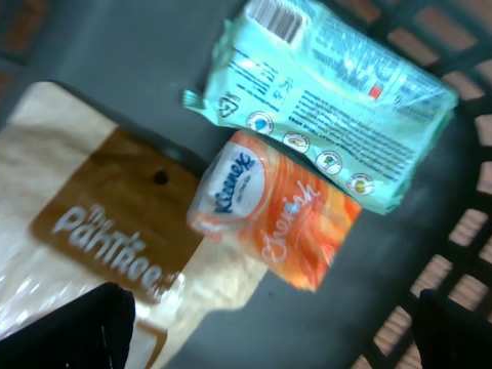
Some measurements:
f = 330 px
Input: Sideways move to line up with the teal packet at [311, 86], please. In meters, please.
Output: right: 0.018
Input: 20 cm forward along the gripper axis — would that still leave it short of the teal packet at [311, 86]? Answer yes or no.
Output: No
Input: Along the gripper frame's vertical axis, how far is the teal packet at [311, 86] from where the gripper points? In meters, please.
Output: up: 0.048
